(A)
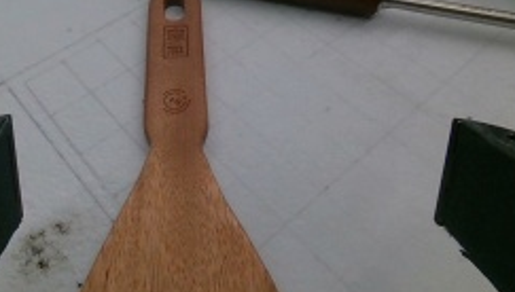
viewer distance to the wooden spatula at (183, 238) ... 15.0 centimeters.
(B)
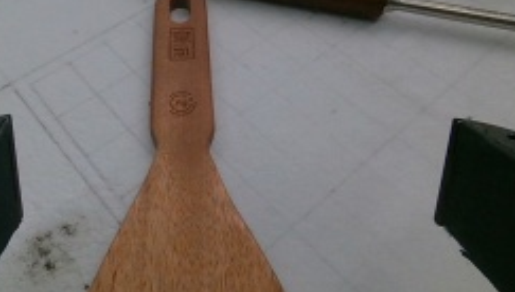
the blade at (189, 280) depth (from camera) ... 14.3 centimeters.
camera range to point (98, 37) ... 20.5 centimeters.
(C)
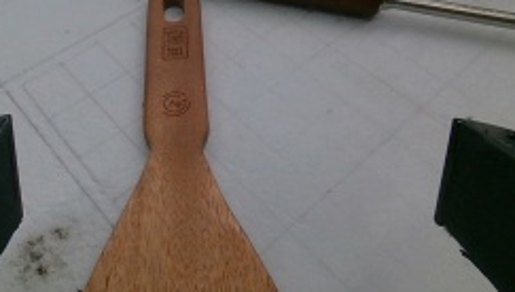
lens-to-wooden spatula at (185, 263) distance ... 14.4 centimeters.
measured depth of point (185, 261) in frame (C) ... 14.4 centimeters.
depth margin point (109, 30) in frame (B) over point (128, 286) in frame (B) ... 6.8 centimeters.
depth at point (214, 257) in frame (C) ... 14.7 centimeters.
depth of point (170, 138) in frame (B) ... 16.8 centimeters.
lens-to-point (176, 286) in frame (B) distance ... 14.1 centimeters.
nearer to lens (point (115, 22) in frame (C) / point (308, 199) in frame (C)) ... Point (308, 199) in frame (C).
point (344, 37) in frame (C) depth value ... 21.7 centimeters.
